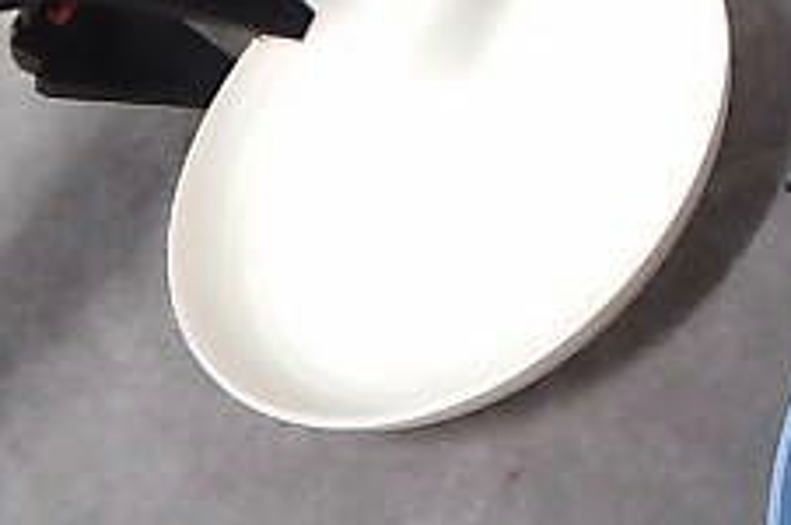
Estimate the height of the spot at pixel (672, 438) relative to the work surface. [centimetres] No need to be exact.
0 cm

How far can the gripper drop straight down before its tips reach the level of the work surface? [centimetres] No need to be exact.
24 cm

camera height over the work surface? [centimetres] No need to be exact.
34 cm

